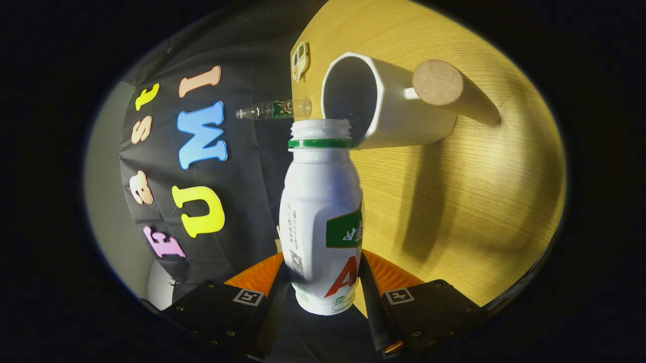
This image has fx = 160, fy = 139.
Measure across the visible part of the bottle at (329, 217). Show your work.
Physical span: about 4.9 cm
Edges: (279, 217), (362, 217)
Span in pixels = 362 - 279 = 83 px
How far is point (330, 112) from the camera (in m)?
0.132
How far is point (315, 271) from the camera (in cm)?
8.9
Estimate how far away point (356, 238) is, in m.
0.092
